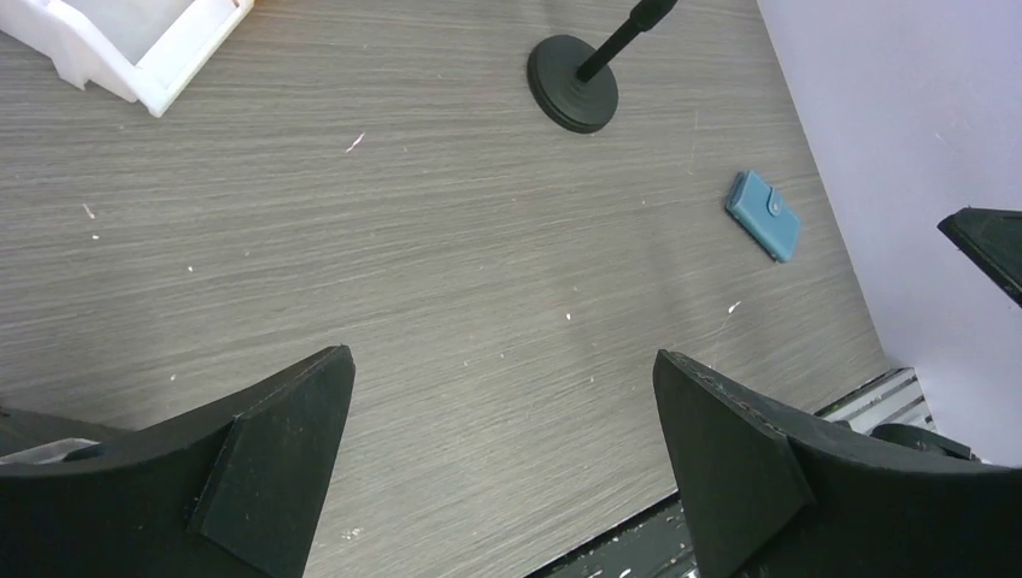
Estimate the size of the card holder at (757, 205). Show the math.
Actual size ≈ 11.5 cm
Edges: (734, 183), (796, 245)
Size in the image = √((796 - 734)² + (245 - 183)²) = 88 px
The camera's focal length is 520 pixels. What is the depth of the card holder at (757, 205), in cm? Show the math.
Depth = focal length · actual size / size in the image = 520 · 11.5 / 88 = 68.0 cm
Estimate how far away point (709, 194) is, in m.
0.628
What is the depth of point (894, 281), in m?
0.742
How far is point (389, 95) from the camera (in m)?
0.453
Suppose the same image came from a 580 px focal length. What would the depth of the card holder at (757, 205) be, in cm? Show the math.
Depth = focal length · actual size / size in the image = 580 · 11.5 / 88 = 75.8 cm
